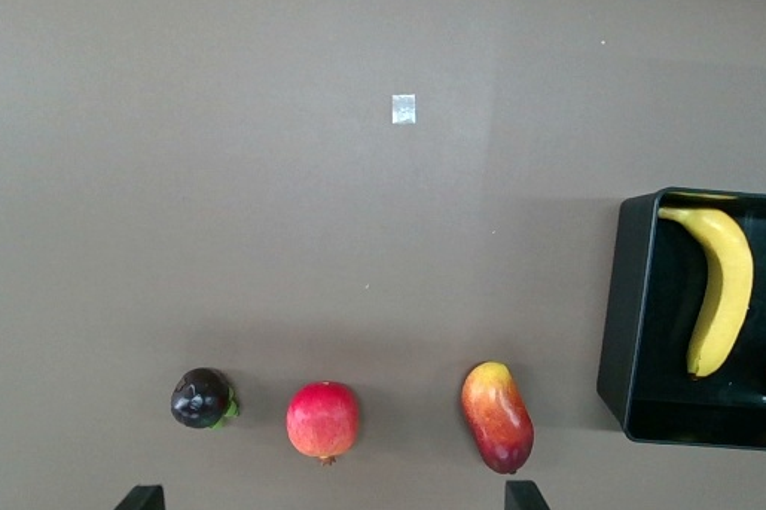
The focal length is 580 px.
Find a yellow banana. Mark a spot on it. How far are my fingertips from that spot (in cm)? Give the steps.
Where the fingertips would meet: at (338, 496), depth ≈ 16.4 cm
Yellow banana: at (717, 283), depth ≈ 59.7 cm
Ahead = object depth - fingertip depth = 59.7 - 16.4 = 43.3 cm
Right of the fingertips ≈ 36.8 cm
Down from the fingertips ≈ -5.7 cm
Straight-line distance = √(ahead² + right² + down²) = √(43.3² + 36.8² + (-5.7)²) = 57.1 cm
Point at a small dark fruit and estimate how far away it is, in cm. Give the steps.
Location: (203, 397)
Edges: (175, 418), (227, 379)
Span in pixels = √((227 - 175)² + (418 - 379)²) = 65 px
Actual span ≈ 6.5 cm
Depth = focal length · actual span / span in pixels = 580 · 6.5 / 65 = 58.0 cm
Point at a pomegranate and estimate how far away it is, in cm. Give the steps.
Location: (323, 423)
Edges: (322, 382), (322, 461)
Span in pixels = 461 - 382 = 79 px
Actual span ≈ 8.0 cm
Depth = focal length · actual span / span in pixels = 580 · 8.0 / 79 = 58.7 cm
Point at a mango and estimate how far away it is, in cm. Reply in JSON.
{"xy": [497, 417], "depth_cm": 59.7}
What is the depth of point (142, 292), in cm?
63.2
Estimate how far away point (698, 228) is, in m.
0.589
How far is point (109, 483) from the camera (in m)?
0.665
